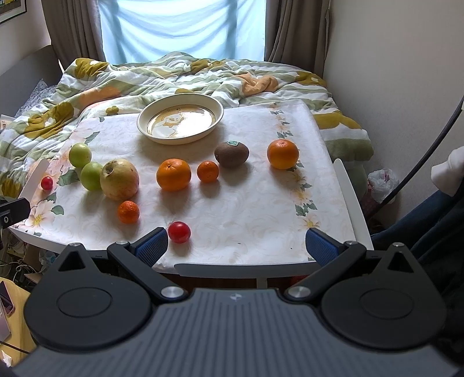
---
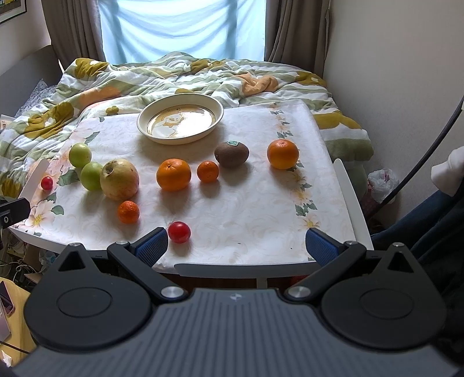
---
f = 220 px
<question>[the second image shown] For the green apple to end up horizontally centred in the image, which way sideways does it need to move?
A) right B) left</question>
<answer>A</answer>
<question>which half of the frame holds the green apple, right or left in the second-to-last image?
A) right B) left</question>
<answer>B</answer>
